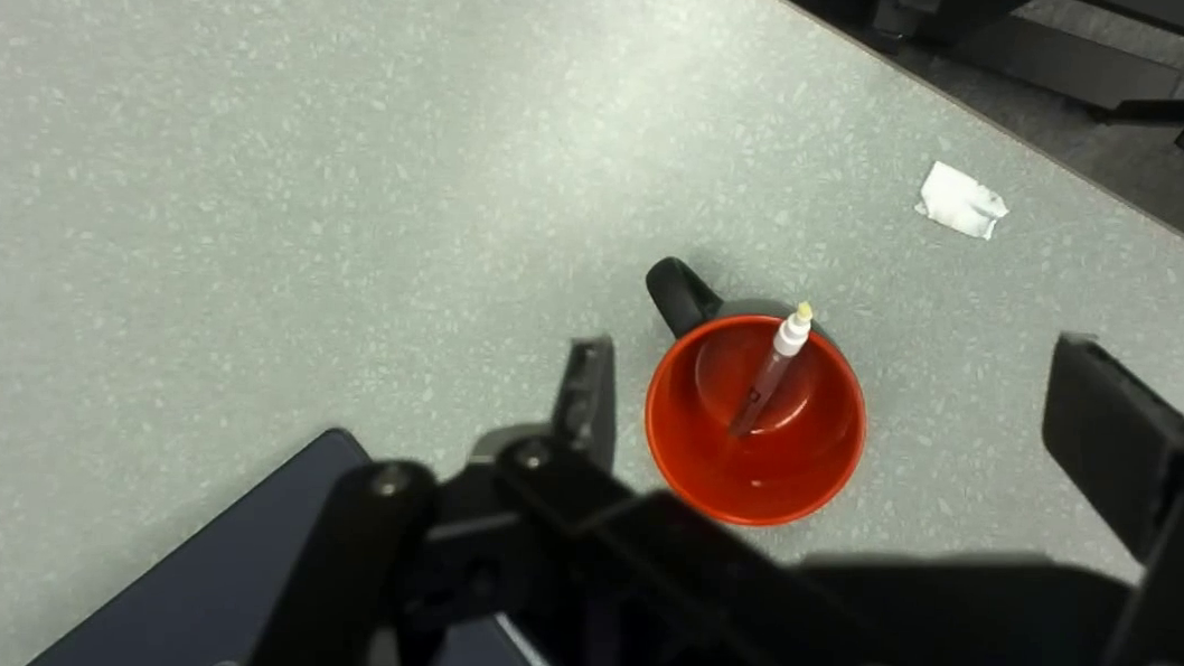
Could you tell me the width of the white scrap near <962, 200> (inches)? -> 1.0 in
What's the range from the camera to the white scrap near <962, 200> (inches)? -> 15.3 in
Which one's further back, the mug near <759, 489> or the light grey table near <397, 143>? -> the light grey table
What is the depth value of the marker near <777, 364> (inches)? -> 13.0 in
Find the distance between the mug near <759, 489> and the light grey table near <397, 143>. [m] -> 0.253 m
